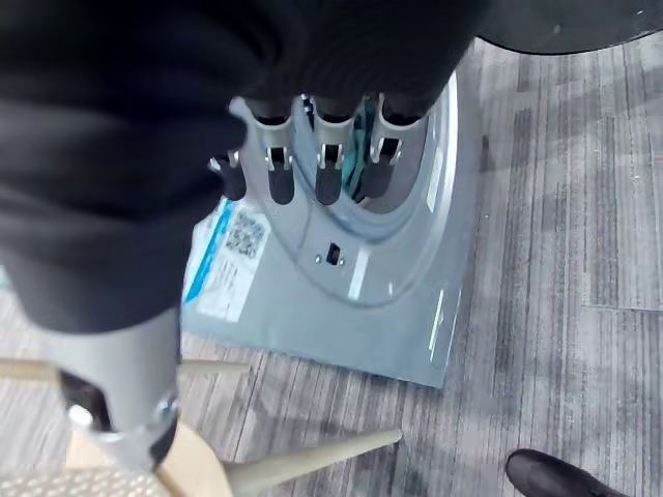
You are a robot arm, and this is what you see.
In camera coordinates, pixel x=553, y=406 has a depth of 540mm.
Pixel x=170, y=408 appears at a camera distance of 76mm.
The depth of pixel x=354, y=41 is 63mm.
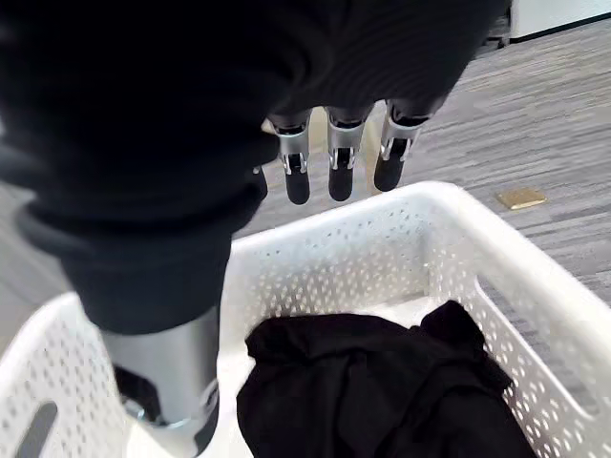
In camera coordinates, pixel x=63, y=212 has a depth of 56mm.
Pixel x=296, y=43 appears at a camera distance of 53mm.
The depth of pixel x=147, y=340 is 84mm.
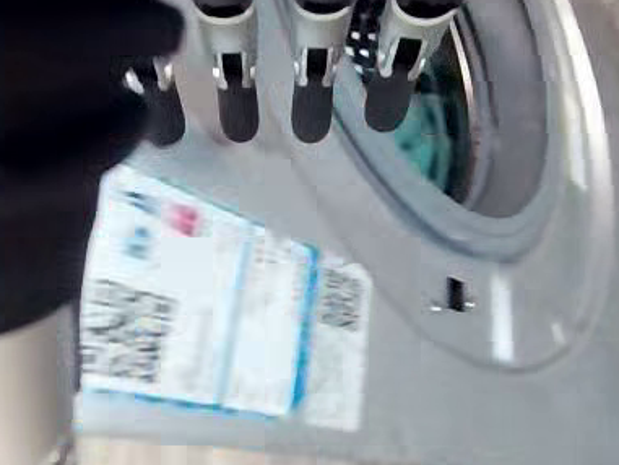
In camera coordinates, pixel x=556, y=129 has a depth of 471mm.
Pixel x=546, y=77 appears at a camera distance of 488mm.
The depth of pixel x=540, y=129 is 468mm.
